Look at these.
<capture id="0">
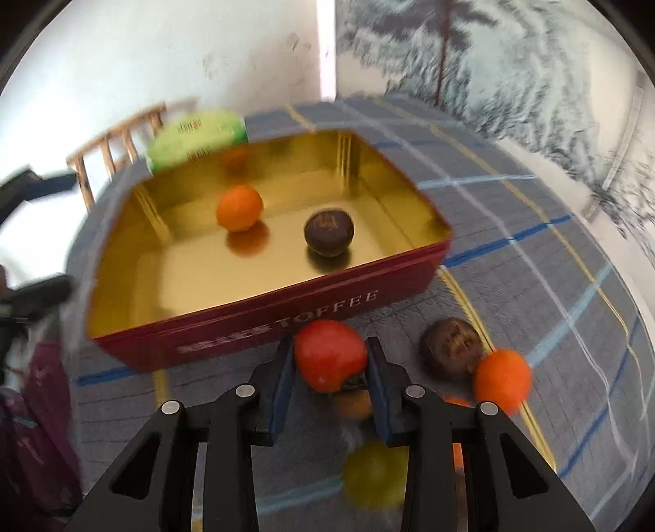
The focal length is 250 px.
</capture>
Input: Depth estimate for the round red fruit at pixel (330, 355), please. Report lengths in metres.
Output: ~0.098 m
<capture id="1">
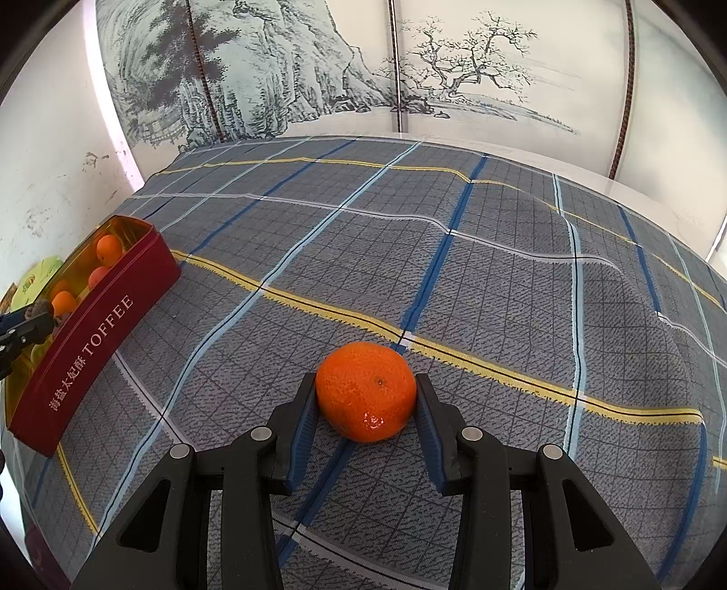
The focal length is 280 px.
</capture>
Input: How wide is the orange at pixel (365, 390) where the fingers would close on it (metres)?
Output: ~0.038 m
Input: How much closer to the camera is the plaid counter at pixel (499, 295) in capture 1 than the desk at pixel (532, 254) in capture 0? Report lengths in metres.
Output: 0.039 m
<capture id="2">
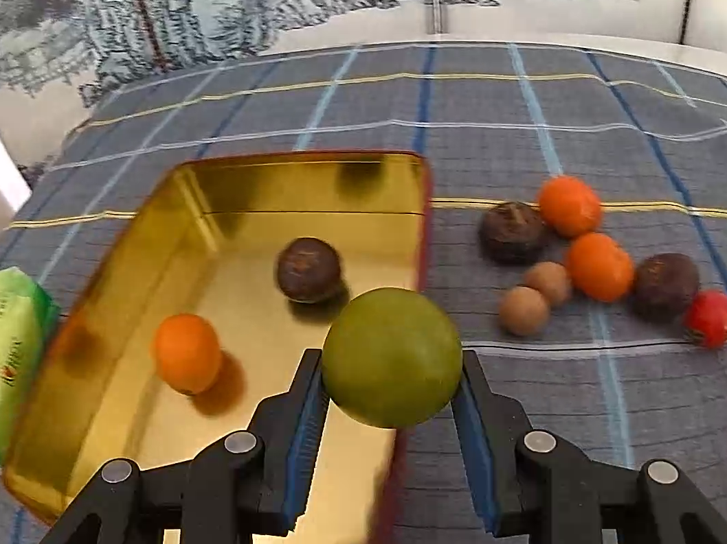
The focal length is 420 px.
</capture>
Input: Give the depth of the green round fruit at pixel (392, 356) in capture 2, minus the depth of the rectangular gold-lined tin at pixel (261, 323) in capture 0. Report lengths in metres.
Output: -0.037 m
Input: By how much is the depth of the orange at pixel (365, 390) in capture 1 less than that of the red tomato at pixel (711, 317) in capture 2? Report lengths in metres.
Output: 0.071 m
